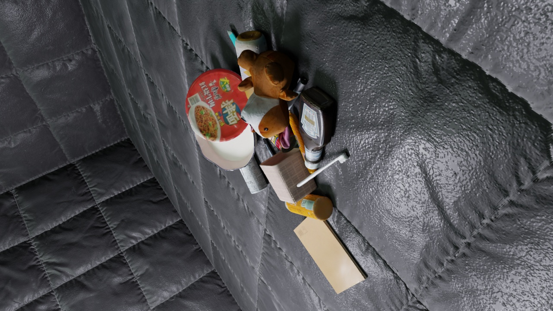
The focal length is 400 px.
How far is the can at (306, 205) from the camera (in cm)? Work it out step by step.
Edge pixels: (285, 202), (331, 214)
Actual span across the view ≈ 12.0 cm
Span in pixels = √((331 − 285)² + (214 − 202)²) = 48 px
Depth = focal length × actual span / span in pixels = 400 × 12.0 / 48 = 100.0 cm
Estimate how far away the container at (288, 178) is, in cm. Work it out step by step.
Edge pixels: (276, 154), (302, 198)
Actual span across the view ≈ 12.7 cm
Span in pixels = √((302 − 276)² + (198 − 154)²) = 51 px
Depth = focal length × actual span / span in pixels = 400 × 12.7 / 51 = 99.6 cm
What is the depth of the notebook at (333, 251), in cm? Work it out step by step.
Edge pixels: (305, 218), (352, 286)
Actual span across the view ≈ 21.9 cm
Span in pixels = √((352 − 305)² + (286 − 218)²) = 83 px
Depth = focal length × actual span / span in pixels = 400 × 21.9 / 83 = 105.5 cm
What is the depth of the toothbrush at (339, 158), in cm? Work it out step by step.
Edge pixels: (297, 187), (347, 153)
Actual span across the view ≈ 13.1 cm
Span in pixels = √((347 − 297)² + (187 − 153)²) = 60 px
Depth = focal length × actual span / span in pixels = 400 × 13.1 / 60 = 87.3 cm
